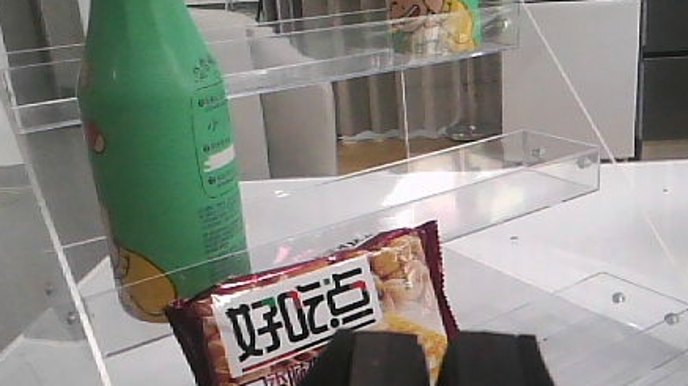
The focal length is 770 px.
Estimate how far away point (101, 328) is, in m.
0.355
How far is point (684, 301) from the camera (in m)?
0.580
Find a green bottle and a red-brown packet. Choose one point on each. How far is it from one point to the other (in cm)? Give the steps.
Green bottle: at (153, 101), depth ~ 34.1 cm
Red-brown packet: at (251, 334), depth ~ 34.3 cm
Offset in the image plane ~ 11.1 cm
Depth offset = 34.3 - 34.1 = 0.2 cm
Distance = sqrt(offset in the image plane**2 + depth offset**2) = sqrt(11.1**2 + 0.2**2) = 11.1 cm
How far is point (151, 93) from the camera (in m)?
0.340
